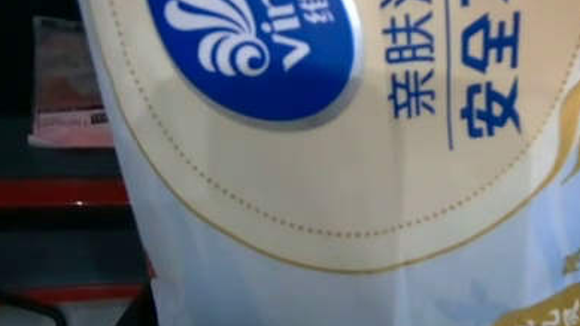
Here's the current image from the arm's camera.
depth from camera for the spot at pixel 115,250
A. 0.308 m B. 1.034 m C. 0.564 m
B
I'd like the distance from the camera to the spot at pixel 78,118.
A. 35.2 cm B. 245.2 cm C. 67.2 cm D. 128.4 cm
C
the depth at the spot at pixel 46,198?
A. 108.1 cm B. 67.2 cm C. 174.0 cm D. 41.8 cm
B
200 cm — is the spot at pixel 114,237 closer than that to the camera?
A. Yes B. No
A
